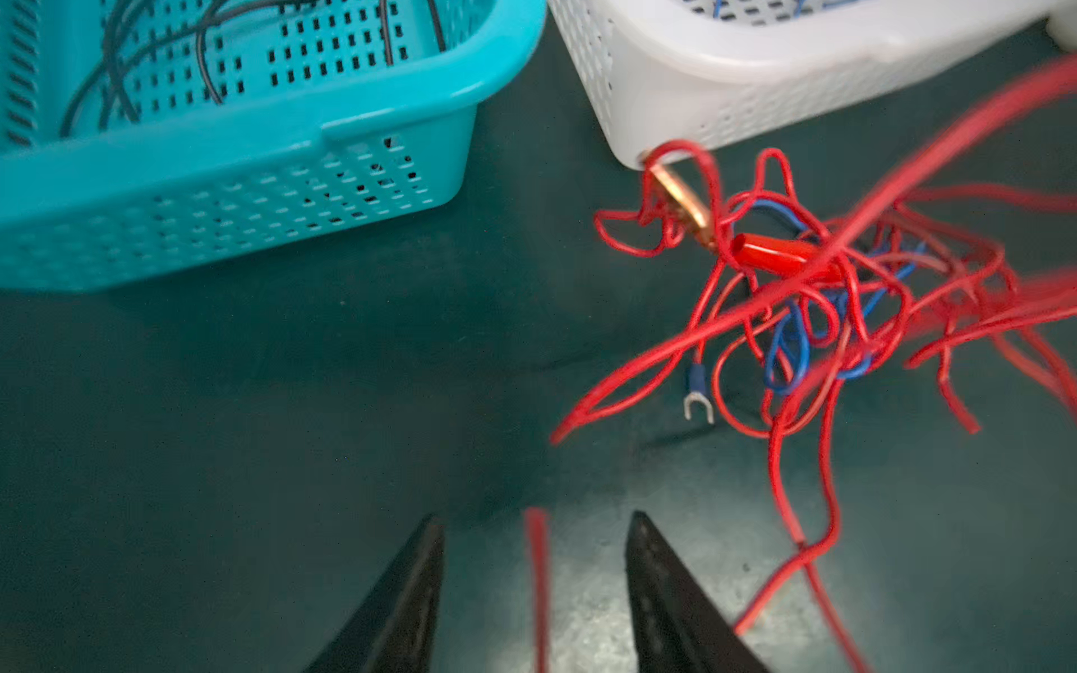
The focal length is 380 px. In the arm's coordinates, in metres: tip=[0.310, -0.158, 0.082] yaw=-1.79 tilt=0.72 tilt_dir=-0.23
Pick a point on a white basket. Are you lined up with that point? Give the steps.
White basket: pixel (888, 47)
Where the gripper would land if it went straight down: (526, 492)
Error right in the picture ~ 0.090 m
Error up in the picture ~ 0.110 m
Picture right, in the arm's axes = (cos(yaw), sin(yaw)) = (cos(-1.79), sin(-1.79)) = (-0.217, -0.976)
Picture up, in the arm's axes = (-sin(yaw), cos(yaw)) = (0.976, -0.217)
Move = error right * picture right + error up * picture up = 0.090 * (-0.217, -0.976) + 0.110 * (0.976, -0.217) = (0.088, -0.112) m
Target = tip + move = (0.310, -0.158) + (0.088, -0.112) = (0.398, -0.270) m
Length of the move = sqrt(0.088**2 + (-0.112)**2) = 0.142 m
Lined up (within 0.02 m)? 0.142 >= 0.02, so no
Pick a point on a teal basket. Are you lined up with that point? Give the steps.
Teal basket: pixel (334, 141)
Where the gripper would land if it went straight down: (526, 492)
Error right in the picture ~ -0.046 m
Error up in the picture ~ 0.087 m
Picture right, in the arm's axes = (cos(yaw), sin(yaw)) = (cos(-1.79), sin(-1.79)) = (-0.217, -0.976)
Picture up, in the arm's axes = (-sin(yaw), cos(yaw)) = (0.976, -0.217)
Move = error right * picture right + error up * picture up = -0.046 * (-0.217, -0.976) + 0.087 * (0.976, -0.217) = (0.095, 0.026) m
Target = tip + move = (0.310, -0.158) + (0.095, 0.026) = (0.405, -0.132) m
Length of the move = sqrt(0.095**2 + 0.026**2) = 0.098 m
Lined up (within 0.02 m)? 0.098 >= 0.02, so no
